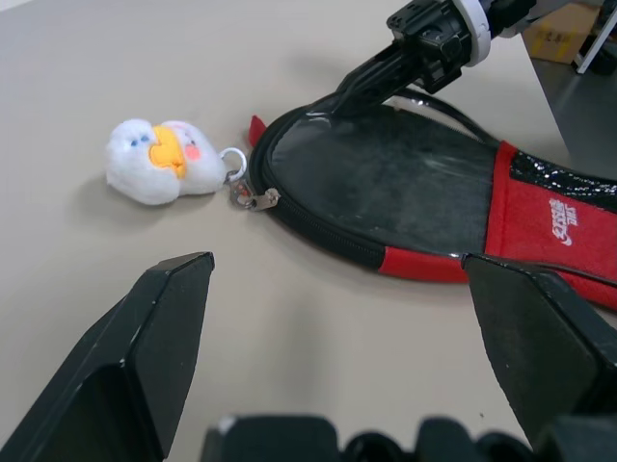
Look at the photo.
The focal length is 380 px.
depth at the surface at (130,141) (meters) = 0.193
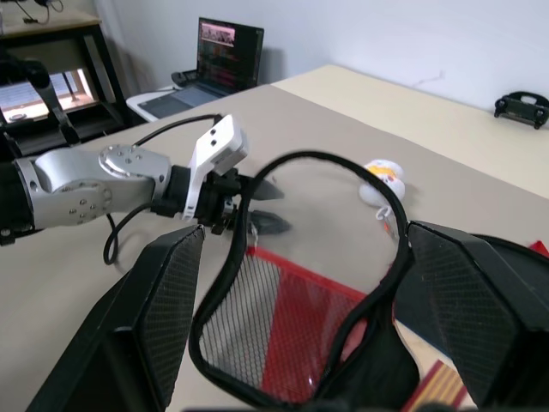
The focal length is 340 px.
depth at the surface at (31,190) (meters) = 0.250
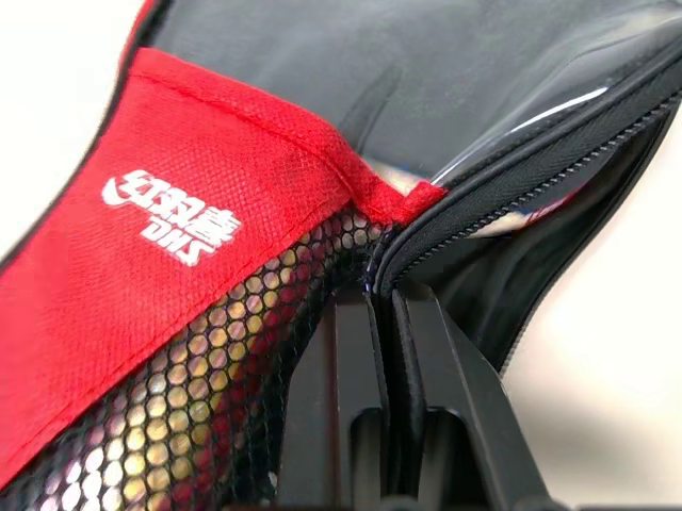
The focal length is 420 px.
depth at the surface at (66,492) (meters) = 0.076
